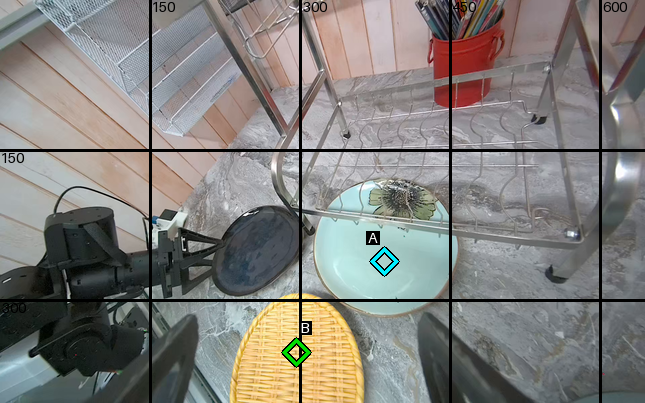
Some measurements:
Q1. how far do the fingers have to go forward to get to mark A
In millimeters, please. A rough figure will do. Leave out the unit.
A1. 180

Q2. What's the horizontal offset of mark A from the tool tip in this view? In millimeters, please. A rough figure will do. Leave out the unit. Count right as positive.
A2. 110

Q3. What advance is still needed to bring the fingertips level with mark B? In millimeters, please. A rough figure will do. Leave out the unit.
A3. 119

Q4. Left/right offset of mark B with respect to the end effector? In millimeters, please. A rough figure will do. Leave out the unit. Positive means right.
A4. -11

